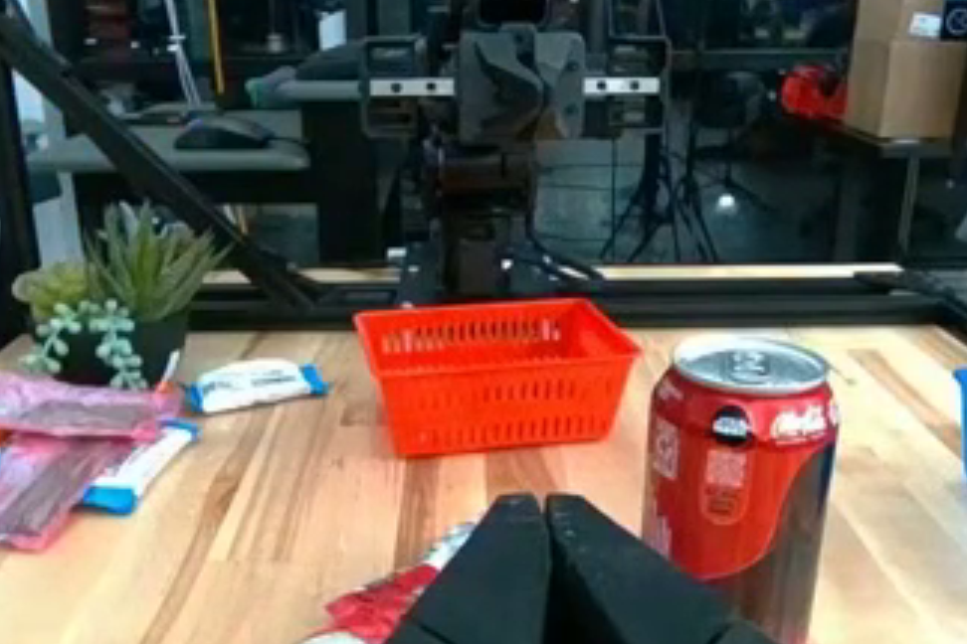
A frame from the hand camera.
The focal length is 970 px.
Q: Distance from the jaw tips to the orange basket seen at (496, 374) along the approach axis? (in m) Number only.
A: 0.402
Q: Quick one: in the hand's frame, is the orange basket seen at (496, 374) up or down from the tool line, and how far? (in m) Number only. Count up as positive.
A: -0.134
